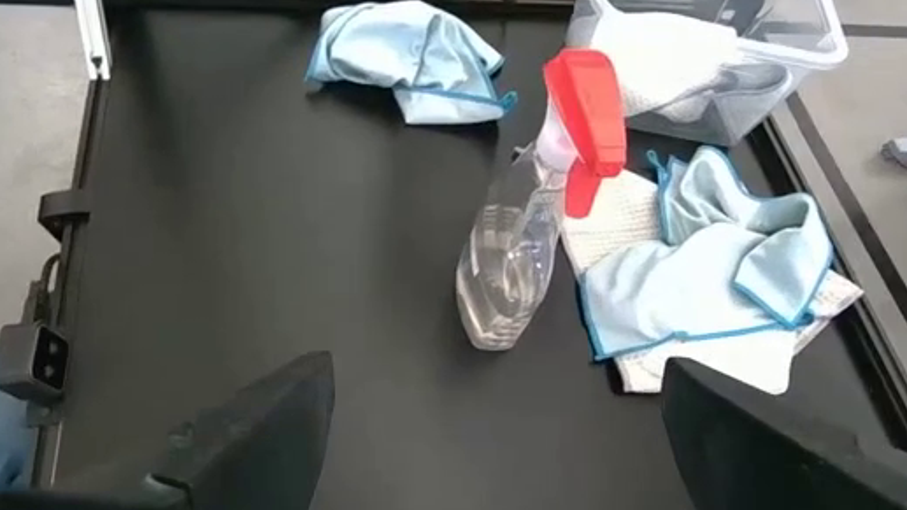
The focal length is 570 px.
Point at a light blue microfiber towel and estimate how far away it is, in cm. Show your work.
Position in the image: (402, 46)
Edges: (399, 104), (440, 10)
Span in pixels = √((440 - 399)² + (104 - 10)²) = 103 px
True span ≈ 10.6 cm
Depth = focal length · true span / span in pixels = 570 · 10.6 / 103 = 58.7 cm
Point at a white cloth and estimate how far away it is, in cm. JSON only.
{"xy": [753, 358], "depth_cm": 50.7}
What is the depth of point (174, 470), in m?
0.061
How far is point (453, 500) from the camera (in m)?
0.438
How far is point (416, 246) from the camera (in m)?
0.539
